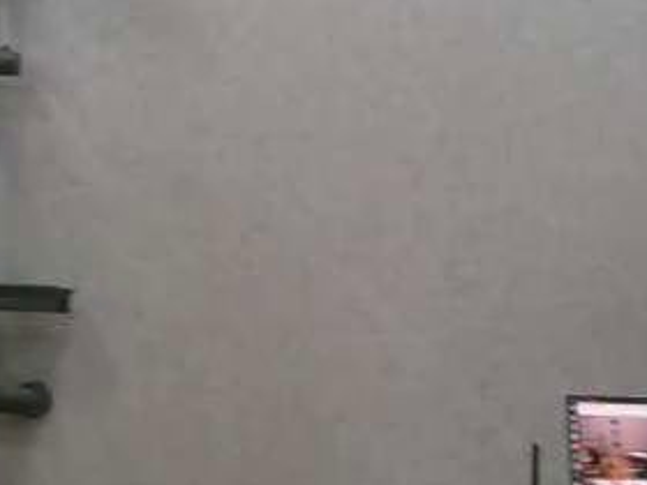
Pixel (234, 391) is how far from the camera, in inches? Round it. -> 58 in
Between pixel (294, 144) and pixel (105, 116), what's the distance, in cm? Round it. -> 31 cm
